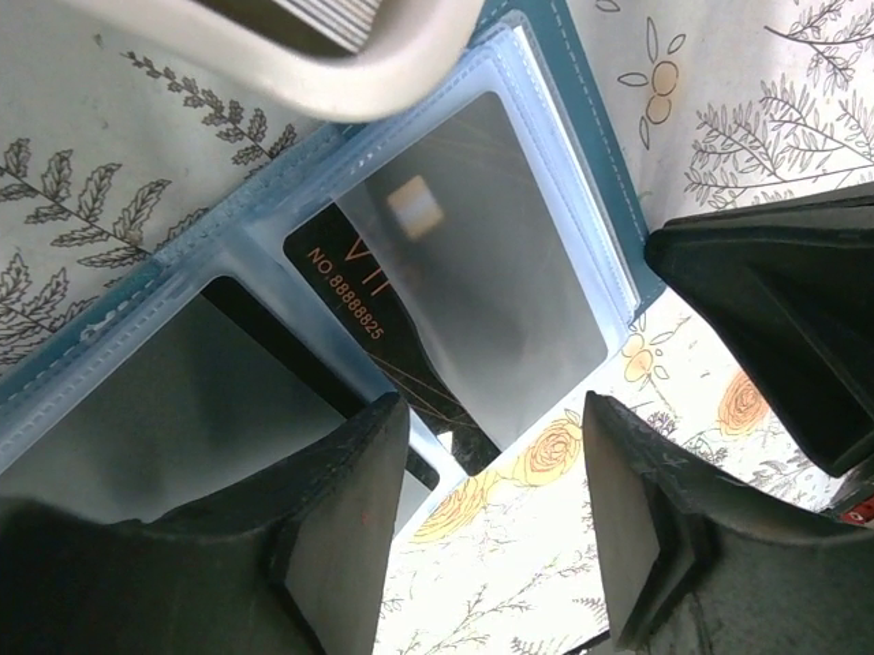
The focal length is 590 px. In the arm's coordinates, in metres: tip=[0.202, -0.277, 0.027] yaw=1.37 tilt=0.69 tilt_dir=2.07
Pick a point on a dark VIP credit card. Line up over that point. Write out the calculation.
Dark VIP credit card: pixel (324, 249)
Where the gripper would land: (482, 393)
Gap right in the image ~ -0.036 m
Gap up in the image ~ 0.046 m
Image right, in the arm's axes = (cos(yaw), sin(yaw)) = (cos(1.37), sin(1.37)) = (0.199, 0.980)
Image up, in the arm's axes = (-sin(yaw), cos(yaw)) = (-0.980, 0.199)
Move = gap right * image right + gap up * image up = -0.036 * (0.199, 0.980) + 0.046 * (-0.980, 0.199) = (-0.052, -0.026) m
Target = tip + move = (0.202, -0.277) + (-0.052, -0.026) = (0.150, -0.303) m
Distance to move = sqrt((-0.052)**2 + (-0.026)**2) = 0.058 m
Lined up to begin with (within 0.02 m)? 0.058 >= 0.02, so no
